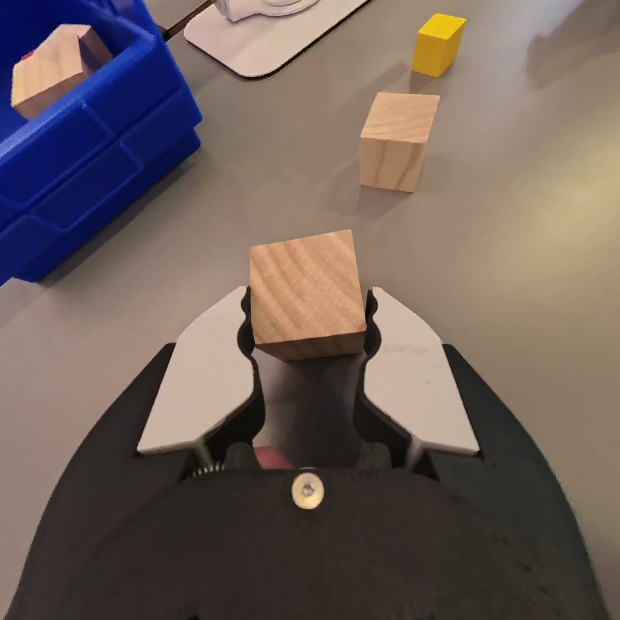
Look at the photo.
front-most of the surface at (424, 68), the surface at (390, 384): surface at (390, 384)
front-most of the surface at (585, 551), the surface at (105, 281): surface at (585, 551)
the surface at (412, 133) vs the surface at (272, 59) farther: surface at (272, 59)
the surface at (26, 256) distance from viewpoint (centimetres): 18.7
d(the surface at (105, 281), the surface at (585, 551)) (centimetres): 27.4
Euclidean distance the surface at (390, 384) to the surface at (26, 256) (centimetres): 26.0
